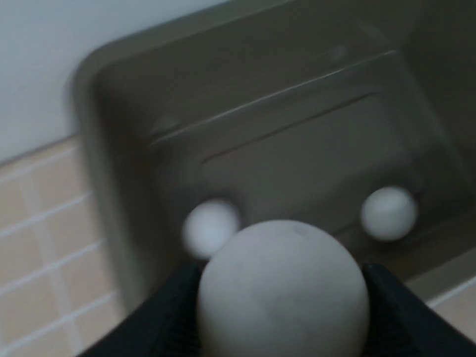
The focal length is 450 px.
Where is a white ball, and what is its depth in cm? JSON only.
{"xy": [283, 303], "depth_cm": 8.4}
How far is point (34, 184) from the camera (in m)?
0.353
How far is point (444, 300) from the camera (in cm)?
34.4
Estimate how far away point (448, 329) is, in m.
0.083
